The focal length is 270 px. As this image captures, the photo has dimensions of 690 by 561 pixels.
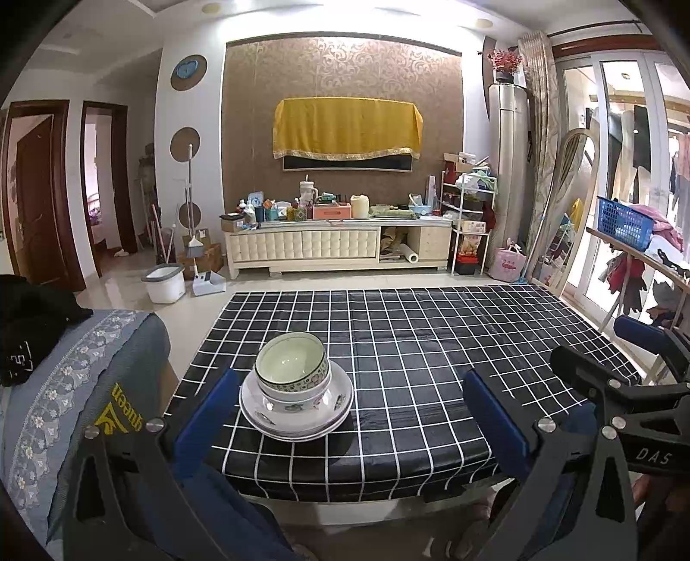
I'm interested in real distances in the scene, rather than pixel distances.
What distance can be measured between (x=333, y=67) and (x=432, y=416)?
7.709 feet

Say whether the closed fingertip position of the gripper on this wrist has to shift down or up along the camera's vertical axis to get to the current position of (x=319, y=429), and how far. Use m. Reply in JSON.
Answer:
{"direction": "down", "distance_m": 0.155}

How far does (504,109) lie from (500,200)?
81.4 centimetres

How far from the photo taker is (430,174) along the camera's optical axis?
2.050 m

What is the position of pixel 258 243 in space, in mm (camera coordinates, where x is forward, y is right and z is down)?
(1815, -657, -338)

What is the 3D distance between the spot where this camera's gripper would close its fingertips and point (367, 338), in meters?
0.474

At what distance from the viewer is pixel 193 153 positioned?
5.665ft

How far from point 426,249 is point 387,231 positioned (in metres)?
0.350

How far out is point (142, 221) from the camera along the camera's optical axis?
261.4 centimetres

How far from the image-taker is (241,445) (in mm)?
331

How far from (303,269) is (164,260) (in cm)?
127.5

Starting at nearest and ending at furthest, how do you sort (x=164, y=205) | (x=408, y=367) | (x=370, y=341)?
(x=408, y=367)
(x=370, y=341)
(x=164, y=205)

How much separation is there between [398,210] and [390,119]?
77.1cm

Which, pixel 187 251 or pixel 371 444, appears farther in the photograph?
pixel 187 251

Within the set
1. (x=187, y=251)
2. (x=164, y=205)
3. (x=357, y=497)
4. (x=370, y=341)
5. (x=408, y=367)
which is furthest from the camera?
(x=164, y=205)

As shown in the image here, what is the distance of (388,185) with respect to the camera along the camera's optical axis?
206.1cm

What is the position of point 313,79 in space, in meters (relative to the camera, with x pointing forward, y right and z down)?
(1.610, -0.283, -1.688)

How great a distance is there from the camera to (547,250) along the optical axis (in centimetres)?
197.6

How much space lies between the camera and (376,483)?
30.0 cm

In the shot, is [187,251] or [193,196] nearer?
[187,251]

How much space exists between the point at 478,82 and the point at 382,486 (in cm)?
281.8

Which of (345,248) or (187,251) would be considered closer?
(187,251)

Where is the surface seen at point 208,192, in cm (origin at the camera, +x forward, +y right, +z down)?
(190.1, -118.3, -82.5)

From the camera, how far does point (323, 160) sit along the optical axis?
74.21 inches

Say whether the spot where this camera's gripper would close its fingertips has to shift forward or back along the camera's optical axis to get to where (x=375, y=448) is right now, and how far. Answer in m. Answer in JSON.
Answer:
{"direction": "forward", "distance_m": 0.211}

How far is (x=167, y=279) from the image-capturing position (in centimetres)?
144.5

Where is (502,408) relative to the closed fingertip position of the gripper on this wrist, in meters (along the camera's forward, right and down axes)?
(-0.052, 0.057, 0.009)
